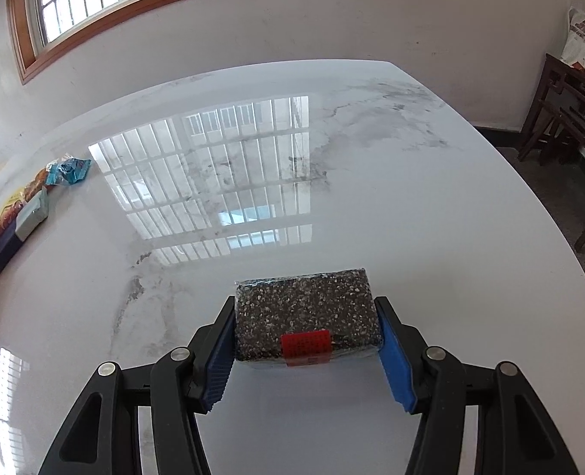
**Question:** What's the distance to the spot at (427, 424) from the camera position?
A. 10 millimeters B. 22 millimeters C. 45 millimeters
**Answer:** C. 45 millimeters

**Question:** What's the distance to the spot at (480, 120) from the camera position?
A. 8359 millimeters B. 1161 millimeters C. 4329 millimeters D. 2242 millimeters
**Answer:** B. 1161 millimeters

**Question:** What's the distance to the spot at (236, 145) from the camera position?
A. 332 millimeters B. 474 millimeters C. 232 millimeters
**Answer:** C. 232 millimeters

